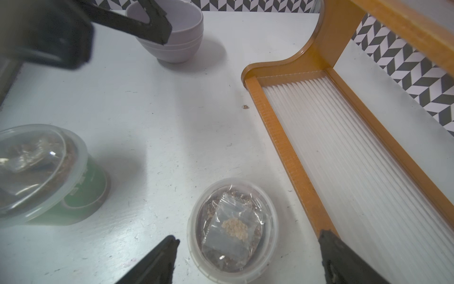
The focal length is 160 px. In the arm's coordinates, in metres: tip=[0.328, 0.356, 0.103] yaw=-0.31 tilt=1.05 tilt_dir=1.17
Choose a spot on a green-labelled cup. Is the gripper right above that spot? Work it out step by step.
Green-labelled cup: at (81, 187)
Spot straight below the gripper: (226, 246)
Error right in the picture: about -0.134 m
Error up in the picture: about 0.039 m
Picture right, in the arm's axes = (cos(yaw), sin(yaw)) = (cos(-0.31), sin(-0.31)) = (0.952, -0.305)
Picture up, in the arm's axes = (-sin(yaw), cos(yaw)) = (0.305, 0.952)
Move = error right * picture right + error up * picture up = -0.134 * (0.952, -0.305) + 0.039 * (0.305, 0.952) = (-0.116, 0.078) m
Target = tip + move = (0.328, 0.356) + (-0.116, 0.078) = (0.212, 0.434) m
Length of the move = sqrt((-0.116)^2 + 0.078^2) = 0.140 m
Lined up (within 0.02 m)? 0.140 >= 0.02, so no
